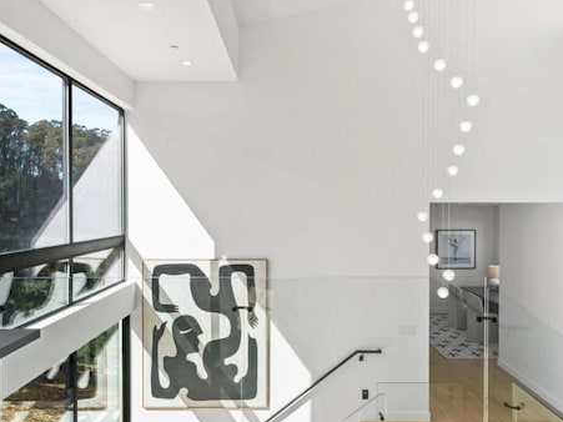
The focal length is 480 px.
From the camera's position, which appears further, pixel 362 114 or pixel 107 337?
pixel 362 114

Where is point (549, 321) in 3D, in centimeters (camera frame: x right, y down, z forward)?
(301, 124, 523)

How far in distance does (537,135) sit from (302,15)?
9.02ft

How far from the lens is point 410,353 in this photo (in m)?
3.36

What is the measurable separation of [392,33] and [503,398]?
3631 mm

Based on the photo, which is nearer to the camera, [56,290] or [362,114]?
[56,290]

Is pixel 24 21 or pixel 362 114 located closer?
pixel 24 21

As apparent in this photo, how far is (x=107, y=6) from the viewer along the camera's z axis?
3.05m

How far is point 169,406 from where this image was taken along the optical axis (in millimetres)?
3357

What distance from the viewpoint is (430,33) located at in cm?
496

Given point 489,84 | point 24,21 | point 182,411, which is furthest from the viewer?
point 489,84

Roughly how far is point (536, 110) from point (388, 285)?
9.50ft

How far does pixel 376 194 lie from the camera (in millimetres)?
4976

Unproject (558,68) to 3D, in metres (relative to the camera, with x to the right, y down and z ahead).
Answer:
(2.89, -1.49, 4.89)

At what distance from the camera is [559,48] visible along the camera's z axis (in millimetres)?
4879

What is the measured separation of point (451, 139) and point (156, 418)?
12.4ft

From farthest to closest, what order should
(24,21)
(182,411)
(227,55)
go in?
(227,55), (182,411), (24,21)

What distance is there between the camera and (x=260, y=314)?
125 inches

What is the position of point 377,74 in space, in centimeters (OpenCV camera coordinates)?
(100, -142, 495)

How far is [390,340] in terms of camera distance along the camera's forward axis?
3355mm

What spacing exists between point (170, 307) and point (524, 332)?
2418 mm

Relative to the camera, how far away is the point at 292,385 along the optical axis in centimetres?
325

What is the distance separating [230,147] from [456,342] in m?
2.92
